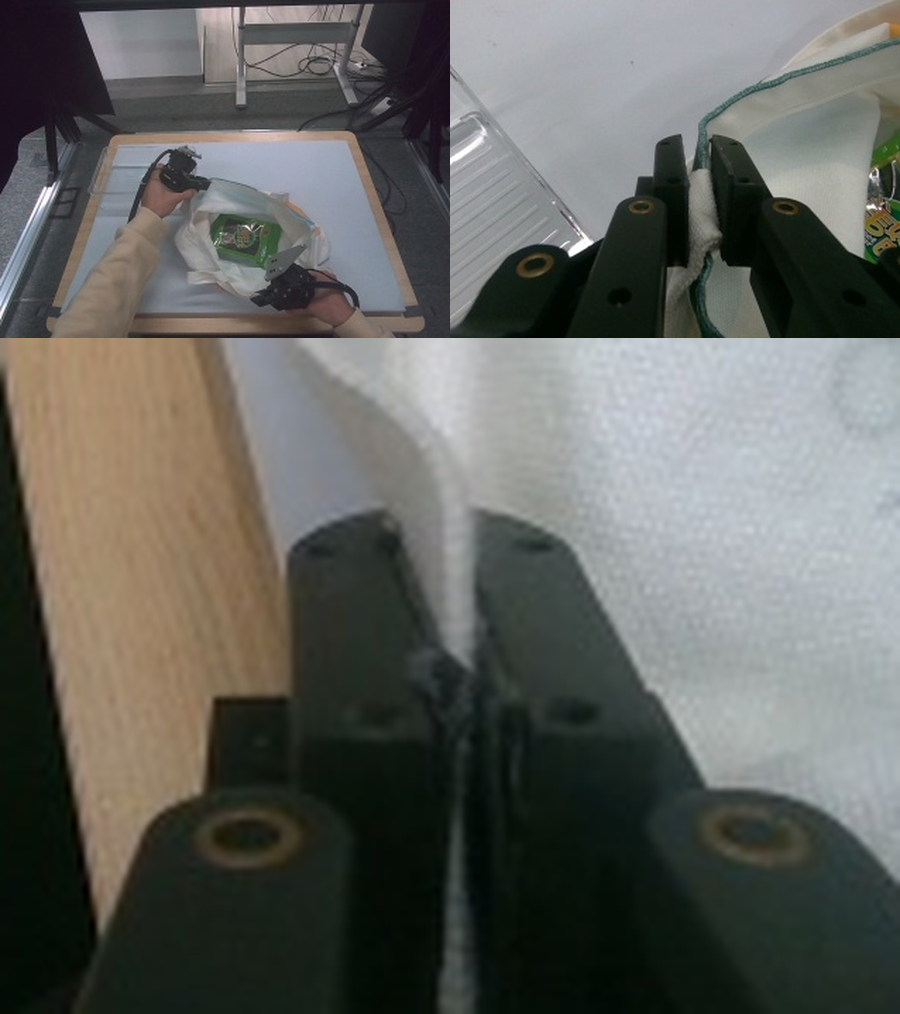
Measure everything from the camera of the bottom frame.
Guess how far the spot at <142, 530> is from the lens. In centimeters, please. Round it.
17 cm

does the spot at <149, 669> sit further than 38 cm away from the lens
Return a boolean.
false

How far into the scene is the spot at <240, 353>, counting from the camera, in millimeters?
165 mm

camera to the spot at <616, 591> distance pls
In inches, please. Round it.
5 in

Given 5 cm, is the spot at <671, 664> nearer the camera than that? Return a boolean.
false

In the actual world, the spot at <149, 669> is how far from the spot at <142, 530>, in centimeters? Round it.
2 cm

